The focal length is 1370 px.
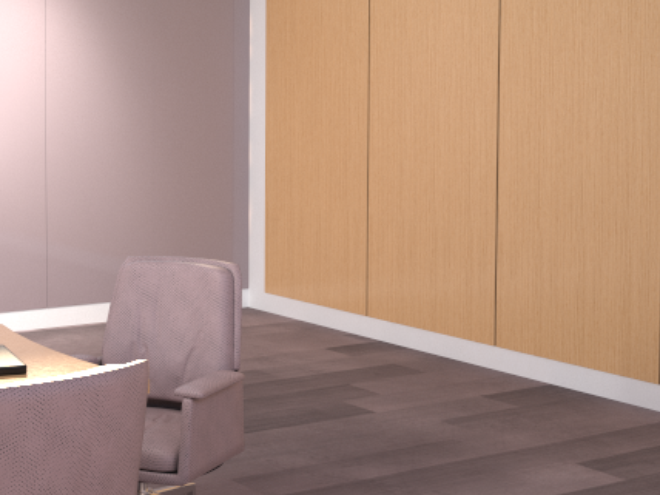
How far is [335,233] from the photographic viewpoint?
870 cm

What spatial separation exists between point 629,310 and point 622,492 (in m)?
1.58

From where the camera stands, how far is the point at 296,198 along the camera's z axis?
8999mm

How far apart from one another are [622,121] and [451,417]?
1.67 meters

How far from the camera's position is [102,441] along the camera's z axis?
3.03 m

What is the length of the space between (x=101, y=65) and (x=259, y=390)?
2.70m

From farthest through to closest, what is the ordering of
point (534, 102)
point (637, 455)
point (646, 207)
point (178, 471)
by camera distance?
point (534, 102), point (646, 207), point (637, 455), point (178, 471)

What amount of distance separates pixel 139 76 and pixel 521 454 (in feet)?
13.1

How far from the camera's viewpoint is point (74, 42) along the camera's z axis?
849cm

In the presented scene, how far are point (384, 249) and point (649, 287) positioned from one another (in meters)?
1.94

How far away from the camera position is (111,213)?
28.8 feet

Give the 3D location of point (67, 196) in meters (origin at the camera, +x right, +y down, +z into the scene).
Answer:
(-1.67, -0.32, 8.58)

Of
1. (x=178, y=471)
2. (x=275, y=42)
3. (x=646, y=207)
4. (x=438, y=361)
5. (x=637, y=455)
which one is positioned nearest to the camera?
(x=178, y=471)

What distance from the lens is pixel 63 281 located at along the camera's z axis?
8630mm

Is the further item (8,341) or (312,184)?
(312,184)

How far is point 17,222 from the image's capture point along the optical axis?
8.38 meters

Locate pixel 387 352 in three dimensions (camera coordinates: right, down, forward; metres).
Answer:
(0.33, 0.60, 8.10)

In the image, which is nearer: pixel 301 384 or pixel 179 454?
pixel 179 454

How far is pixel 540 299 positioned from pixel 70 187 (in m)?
3.06

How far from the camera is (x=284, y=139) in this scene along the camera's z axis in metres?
9.06

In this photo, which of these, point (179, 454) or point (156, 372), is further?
point (156, 372)

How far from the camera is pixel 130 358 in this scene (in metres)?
4.79

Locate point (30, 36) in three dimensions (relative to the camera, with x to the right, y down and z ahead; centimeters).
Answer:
(-186, -131, 830)
